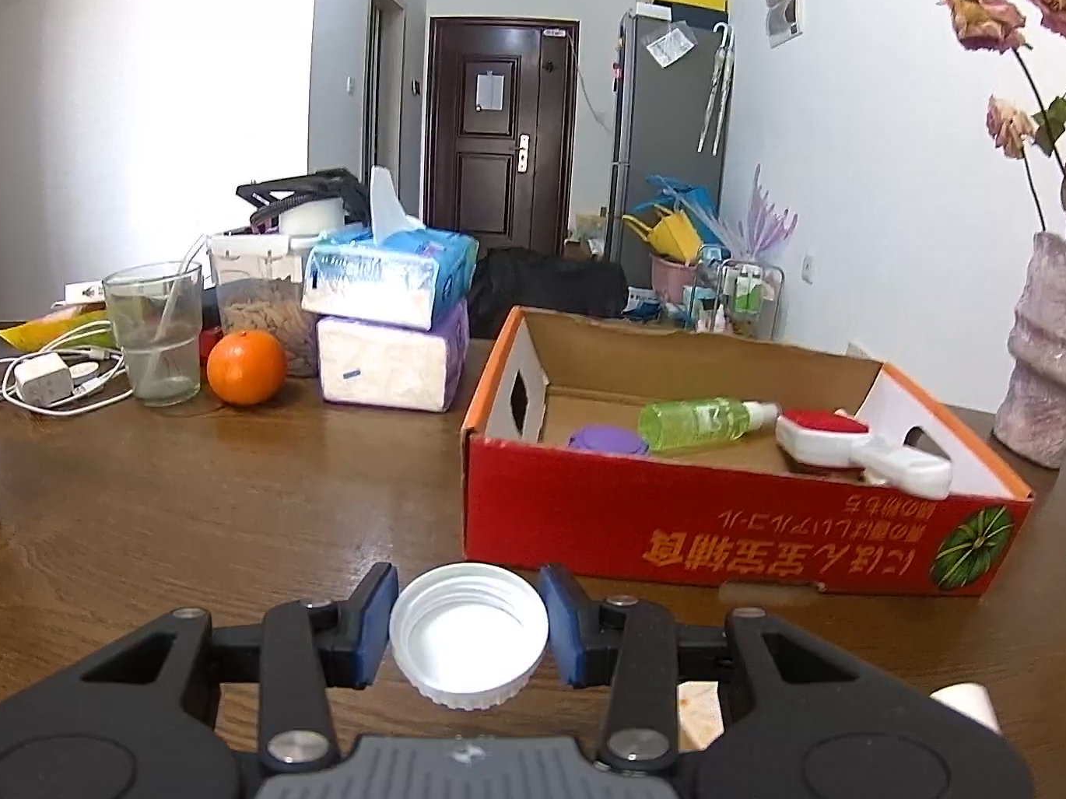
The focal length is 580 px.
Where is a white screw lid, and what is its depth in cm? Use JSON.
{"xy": [467, 629], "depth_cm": 13.7}
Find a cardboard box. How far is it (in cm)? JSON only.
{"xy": [713, 517], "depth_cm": 24.2}
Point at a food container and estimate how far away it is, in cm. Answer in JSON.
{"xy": [260, 271], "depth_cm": 44.1}
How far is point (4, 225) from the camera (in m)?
2.668
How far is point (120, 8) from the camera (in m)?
2.025
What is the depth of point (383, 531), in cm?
30.0
